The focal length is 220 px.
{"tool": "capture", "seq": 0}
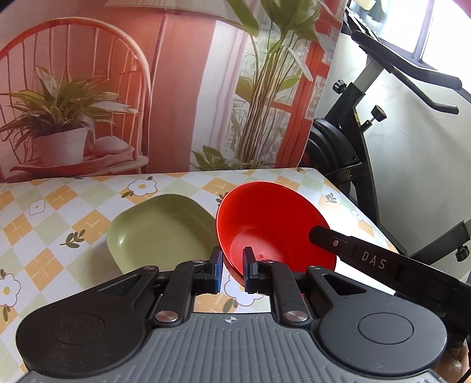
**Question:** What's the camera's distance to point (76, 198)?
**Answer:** roughly 33.9 cm

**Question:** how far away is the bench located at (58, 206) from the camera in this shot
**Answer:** roughly 31.4 cm

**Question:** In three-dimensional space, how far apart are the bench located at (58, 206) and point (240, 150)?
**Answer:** roughly 50.5 cm

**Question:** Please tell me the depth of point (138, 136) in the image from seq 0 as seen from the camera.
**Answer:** roughly 48.7 cm

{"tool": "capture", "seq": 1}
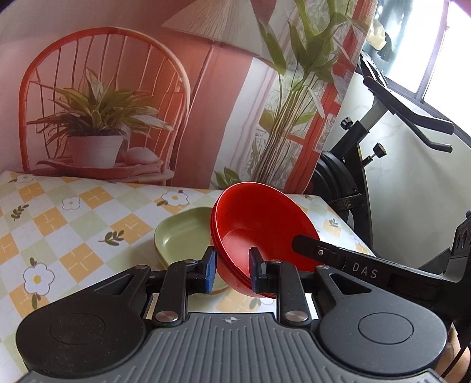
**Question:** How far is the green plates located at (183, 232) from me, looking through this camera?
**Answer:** roughly 37.0 cm

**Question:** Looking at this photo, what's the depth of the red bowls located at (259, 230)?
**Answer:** roughly 22.4 cm

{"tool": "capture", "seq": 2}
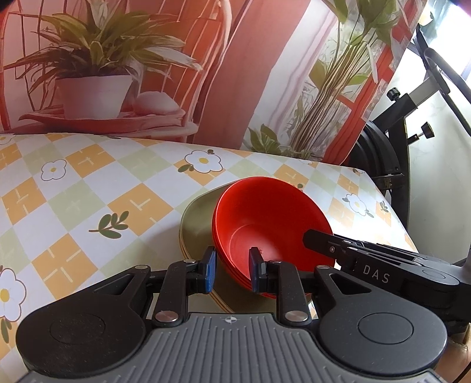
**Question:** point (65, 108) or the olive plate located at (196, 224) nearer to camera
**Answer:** the olive plate located at (196, 224)

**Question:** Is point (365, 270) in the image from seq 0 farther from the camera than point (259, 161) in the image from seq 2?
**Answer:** no

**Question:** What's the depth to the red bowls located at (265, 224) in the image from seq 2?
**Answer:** roughly 22.5 cm

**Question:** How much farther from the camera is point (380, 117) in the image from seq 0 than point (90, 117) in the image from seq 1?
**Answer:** 16.1 cm

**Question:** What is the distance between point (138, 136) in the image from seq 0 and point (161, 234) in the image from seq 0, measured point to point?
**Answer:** roughly 29.2 cm

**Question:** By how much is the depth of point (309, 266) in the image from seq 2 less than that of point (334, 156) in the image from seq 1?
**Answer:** 63.7 cm

